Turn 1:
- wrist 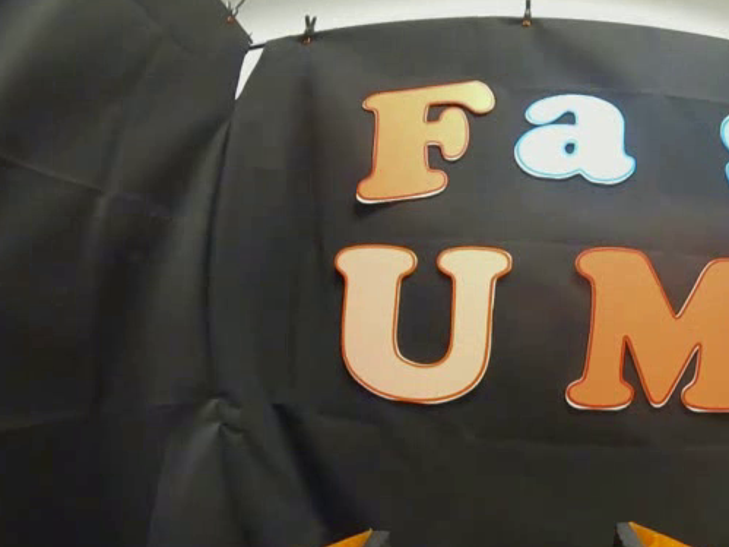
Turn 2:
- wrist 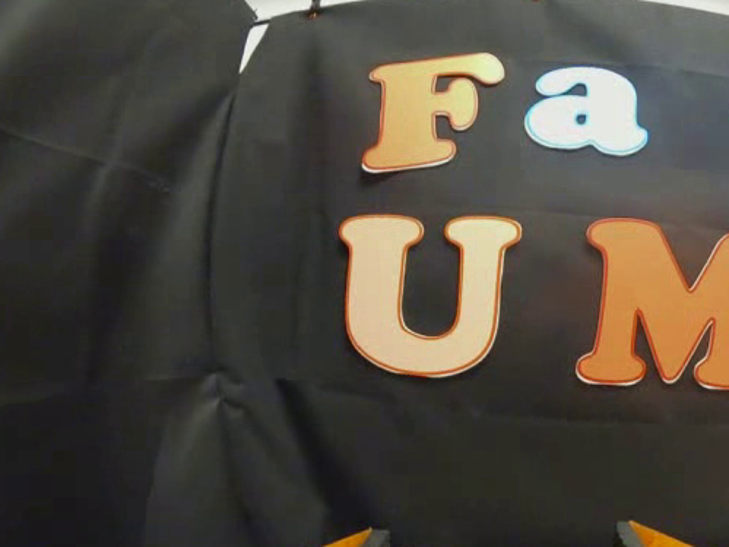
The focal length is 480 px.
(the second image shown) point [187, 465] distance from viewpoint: 65.1 cm
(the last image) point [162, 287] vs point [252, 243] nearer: point [162, 287]
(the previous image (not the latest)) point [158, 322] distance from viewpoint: 72.2 cm
